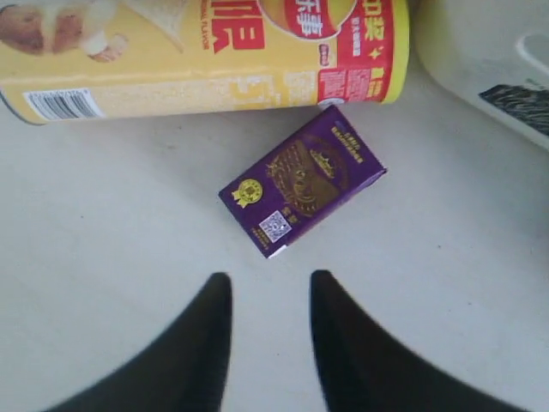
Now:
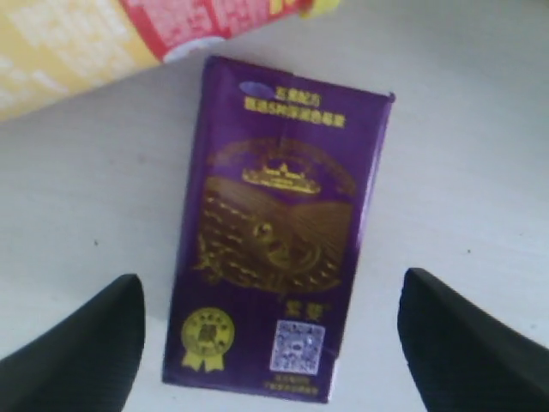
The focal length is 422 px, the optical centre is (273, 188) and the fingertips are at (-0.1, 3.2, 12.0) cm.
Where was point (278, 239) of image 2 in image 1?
[303, 182]
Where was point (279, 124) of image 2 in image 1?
[338, 144]
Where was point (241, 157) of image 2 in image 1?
[315, 143]
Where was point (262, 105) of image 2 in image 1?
[337, 133]
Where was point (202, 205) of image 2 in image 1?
[288, 146]
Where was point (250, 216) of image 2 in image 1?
[301, 165]
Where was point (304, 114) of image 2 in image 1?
[349, 148]
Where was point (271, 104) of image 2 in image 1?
[341, 135]
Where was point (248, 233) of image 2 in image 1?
[294, 170]
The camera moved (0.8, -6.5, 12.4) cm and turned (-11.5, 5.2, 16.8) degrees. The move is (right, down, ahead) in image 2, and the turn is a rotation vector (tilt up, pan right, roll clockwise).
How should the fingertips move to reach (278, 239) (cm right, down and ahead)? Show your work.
Match in image 1: (303, 182)
Lens distortion: small
Corrected for the turn = (303, 182) rotated by (11.5, -5.2, -16.8) degrees = (250, 94)
Parallax in y = 94 - 239 = -145 px
Pixels from centre = 94 - 188 = -94 px
Depth = (focal length * move down - pixels from centre * move ahead) / parallax = (422 * (-6.5) - (-94) * 12.4) / (-145) = (-2743 - (-1165.6)) / (-145) = -1577.4 / (-145) = 10.9 cm
Right of the camera = (x - centre x) * depth / focal length = (278 - 273) * 10.9 / 422 = 0.1 cm
Down from the camera = (y - centre y) * depth / focal length = (239 - 188) * 10.9 / 422 = 1.3 cm
From the fingertips = (right, down, depth) - fingertips = (0.1, 1.3, 10.9) - (-0.1, 3.2, 12.0) = (0.2, -1.9, -1.1) cm
Would the fingertips close on that exact spot? no
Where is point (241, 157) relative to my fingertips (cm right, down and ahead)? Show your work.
Match in image 1: (315, 143)
Lens distortion: small
Corrected for the turn = (315, 143) rotated by (11.5, -5.2, -16.8) degrees = (250, 51)
Parallax in y = 51 - 157 = -106 px
Pixels from centre = 51 - 188 = -137 px
Depth = (focal length * move down - pixels from centre * move ahead) / parallax = (422 * (-6.5) - (-137) * 12.4) / (-106) = (-2743 - (-1698.8)) / (-106) = -1044.2 / (-106) = 9.9 cm
Right of the camera = (x - centre x) * depth / focal length = (241 - 273) * 9.9 / 422 = -0.8 cm
Down from the camera = (y - centre y) * depth / focal length = (157 - 188) * 9.9 / 422 = -0.7 cm
From the fingertips = (right, down, depth) - fingertips = (-0.8, -0.7, 9.9) - (-0.1, 3.2, 12.0) = (-0.7, -3.9, -2.1) cm
Would the fingertips close on that exact spot? no
